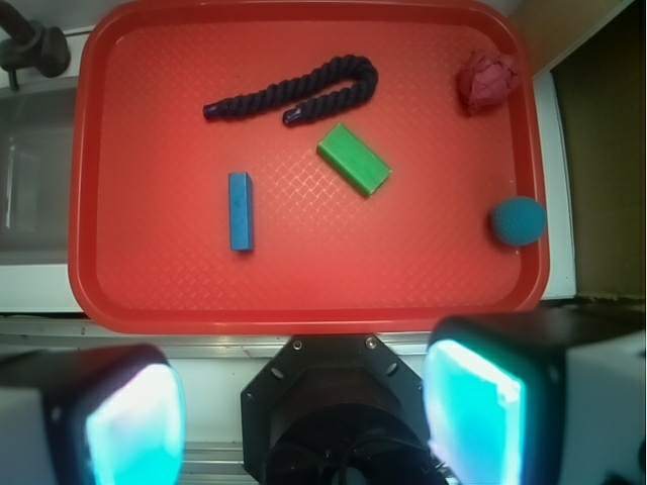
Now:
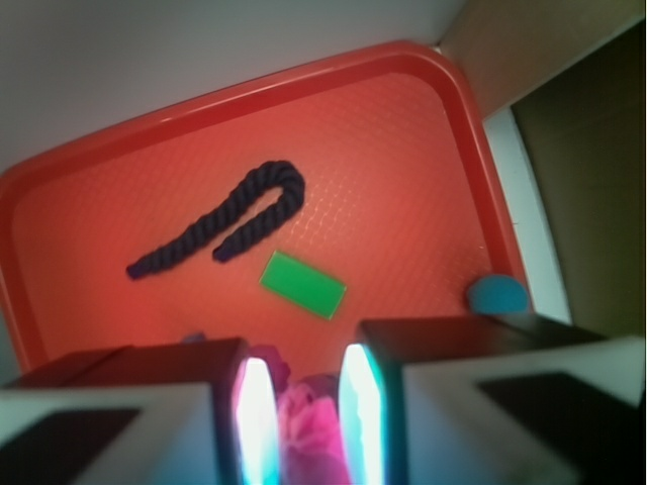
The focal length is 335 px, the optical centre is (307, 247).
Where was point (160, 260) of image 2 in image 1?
[237, 106]
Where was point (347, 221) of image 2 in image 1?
[403, 124]
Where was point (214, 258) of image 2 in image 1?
[284, 118]
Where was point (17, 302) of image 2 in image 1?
[93, 111]
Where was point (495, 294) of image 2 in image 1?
[519, 210]
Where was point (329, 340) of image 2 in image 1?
[361, 219]
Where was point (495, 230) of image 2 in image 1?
[527, 166]
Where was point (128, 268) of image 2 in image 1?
[206, 107]
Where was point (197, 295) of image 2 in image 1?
[258, 147]
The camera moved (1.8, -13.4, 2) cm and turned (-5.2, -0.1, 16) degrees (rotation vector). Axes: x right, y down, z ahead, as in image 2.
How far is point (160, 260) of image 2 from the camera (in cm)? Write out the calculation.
Same point in image 1: (237, 106)
Lens distortion: small
With the camera's turn undone = (237, 106) rotated by (5.2, 0.1, -16) degrees = (193, 95)
Disparity in y = 95 − 260 = -165 px
Pixels from centre = 95 − 247 = -152 px
Depth = (focal length × move down − pixels from centre × move ahead) / disparity = (335 × (-13.4) − (-152) × 2) / (-165) = (-4489 − (-304)) / (-165) = -4185 / (-165) = 25.4 cm
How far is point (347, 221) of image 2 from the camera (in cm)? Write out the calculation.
Same point in image 1: (403, 124)
Lens distortion: small
With the camera's turn undone = (403, 124) rotated by (5.2, 0.1, -16) degrees = (364, 65)
Disparity in y = 65 − 221 = -156 px
Pixels from centre = 65 − 247 = -182 px
Depth = (focal length × move down − pixels from centre × move ahead) / disparity = (335 × (-13.4) − (-182) × 2) / (-156) = (-4489 − (-364)) / (-156) = -4125 / (-156) = 26.4 cm
